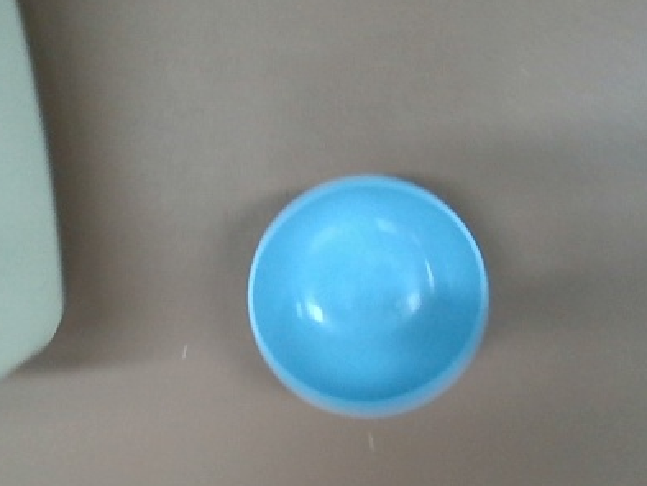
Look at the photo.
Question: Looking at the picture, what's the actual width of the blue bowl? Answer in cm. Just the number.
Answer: 13.9

